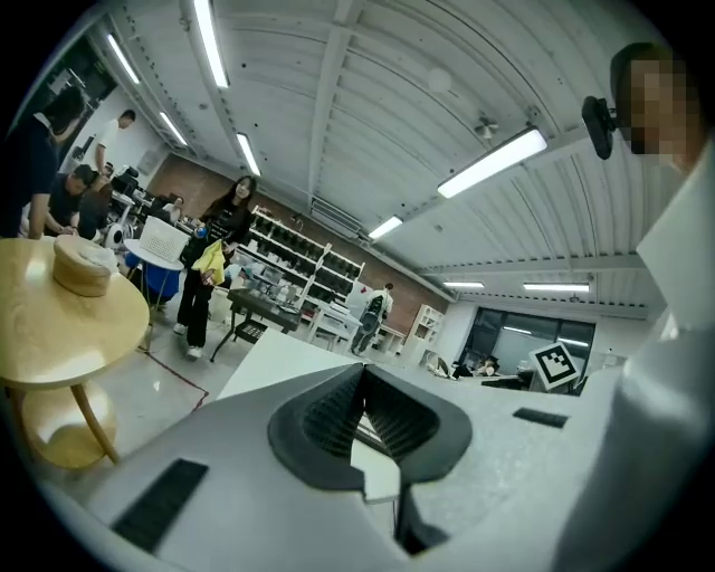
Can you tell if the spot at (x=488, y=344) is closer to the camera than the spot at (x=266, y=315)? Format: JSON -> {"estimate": false}
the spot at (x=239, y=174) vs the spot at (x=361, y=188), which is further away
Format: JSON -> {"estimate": "spot at (x=239, y=174)"}
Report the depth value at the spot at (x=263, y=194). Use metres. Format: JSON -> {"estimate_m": 3.90}
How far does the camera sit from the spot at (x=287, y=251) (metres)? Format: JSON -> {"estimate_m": 3.65}
